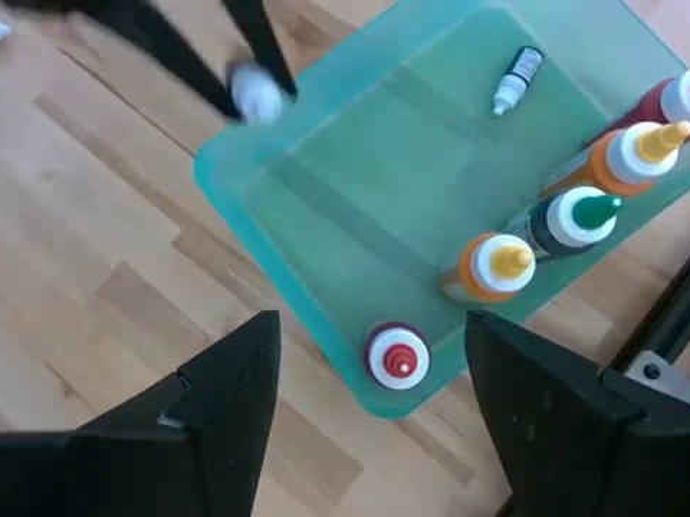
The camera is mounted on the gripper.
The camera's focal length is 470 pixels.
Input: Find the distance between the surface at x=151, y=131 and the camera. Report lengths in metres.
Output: Roughly 0.337 metres.
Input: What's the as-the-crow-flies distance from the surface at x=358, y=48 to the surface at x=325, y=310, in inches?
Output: Roughly 7.5 inches.
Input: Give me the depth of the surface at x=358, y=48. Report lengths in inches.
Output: Roughly 13.3 inches.
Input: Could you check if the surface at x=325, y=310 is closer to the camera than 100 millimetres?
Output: No.
